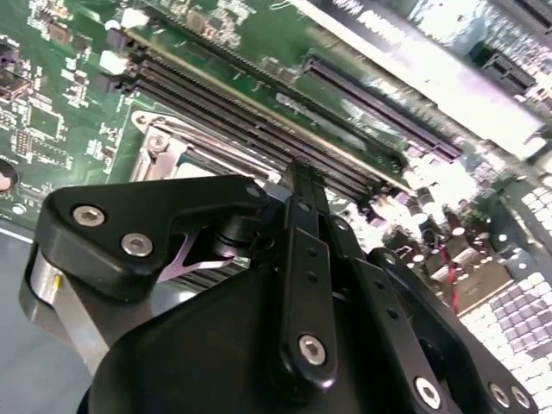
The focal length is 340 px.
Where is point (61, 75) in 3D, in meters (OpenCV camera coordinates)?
(-0.103, -0.063, 0.164)

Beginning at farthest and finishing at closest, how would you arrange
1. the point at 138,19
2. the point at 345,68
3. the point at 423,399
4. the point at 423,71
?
the point at 345,68, the point at 138,19, the point at 423,71, the point at 423,399

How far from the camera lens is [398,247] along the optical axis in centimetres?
20.9

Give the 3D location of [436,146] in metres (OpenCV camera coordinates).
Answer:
(0.078, -0.029, 0.164)

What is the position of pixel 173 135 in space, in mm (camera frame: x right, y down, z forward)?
(-52, -36, 176)

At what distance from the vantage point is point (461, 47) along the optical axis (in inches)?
5.76

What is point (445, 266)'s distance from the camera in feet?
0.679

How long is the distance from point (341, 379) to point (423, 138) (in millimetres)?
131

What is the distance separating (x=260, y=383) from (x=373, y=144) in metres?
0.136

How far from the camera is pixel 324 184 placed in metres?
0.151

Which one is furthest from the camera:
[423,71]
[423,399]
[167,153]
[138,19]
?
[167,153]

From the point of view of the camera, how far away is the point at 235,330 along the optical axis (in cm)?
6.8

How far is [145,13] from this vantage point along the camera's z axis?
5.31 inches

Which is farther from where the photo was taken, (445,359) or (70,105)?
(70,105)

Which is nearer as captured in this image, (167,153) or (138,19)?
(138,19)

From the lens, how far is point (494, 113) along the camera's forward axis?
0.307 ft

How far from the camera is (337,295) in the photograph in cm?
9.3

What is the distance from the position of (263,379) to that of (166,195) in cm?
5.2

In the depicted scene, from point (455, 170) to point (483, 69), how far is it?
5.7 cm

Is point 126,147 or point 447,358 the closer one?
point 447,358

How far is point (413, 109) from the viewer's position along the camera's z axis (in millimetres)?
164

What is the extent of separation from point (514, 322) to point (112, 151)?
0.231 m

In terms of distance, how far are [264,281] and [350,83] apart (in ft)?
0.347
